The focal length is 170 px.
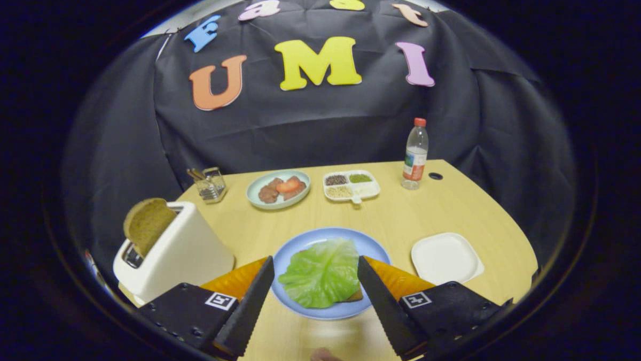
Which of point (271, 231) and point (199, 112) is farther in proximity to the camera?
point (199, 112)

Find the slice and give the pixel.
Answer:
[147,223]

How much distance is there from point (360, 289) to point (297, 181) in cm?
40.9

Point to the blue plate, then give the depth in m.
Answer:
(317, 240), 0.324 m

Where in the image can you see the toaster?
(180, 251)

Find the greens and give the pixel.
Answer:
[322, 272]

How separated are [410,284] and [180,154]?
1.076 metres

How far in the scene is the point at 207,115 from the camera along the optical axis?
0.646 meters

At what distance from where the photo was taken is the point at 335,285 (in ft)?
0.674

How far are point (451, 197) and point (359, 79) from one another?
2.133 feet

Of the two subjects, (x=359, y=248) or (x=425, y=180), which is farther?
(x=425, y=180)

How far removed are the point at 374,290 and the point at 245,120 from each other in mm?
817

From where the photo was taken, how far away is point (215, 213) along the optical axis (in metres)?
0.449

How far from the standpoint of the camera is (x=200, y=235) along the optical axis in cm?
19.8

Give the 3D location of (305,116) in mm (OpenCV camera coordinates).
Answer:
(-64, -323, 707)

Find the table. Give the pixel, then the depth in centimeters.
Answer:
[455, 207], 36.4 centimeters

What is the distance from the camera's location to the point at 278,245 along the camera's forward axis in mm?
330

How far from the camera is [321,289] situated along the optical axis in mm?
203

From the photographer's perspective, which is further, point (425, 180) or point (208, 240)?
point (425, 180)

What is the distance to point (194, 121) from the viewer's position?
0.643m

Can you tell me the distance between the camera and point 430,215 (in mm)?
362

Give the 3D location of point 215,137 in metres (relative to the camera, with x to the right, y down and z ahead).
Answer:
(-0.513, -0.244, 0.704)

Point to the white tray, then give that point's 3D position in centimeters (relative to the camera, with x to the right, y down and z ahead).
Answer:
(446,257), at (24.1, 16.6, 22.7)
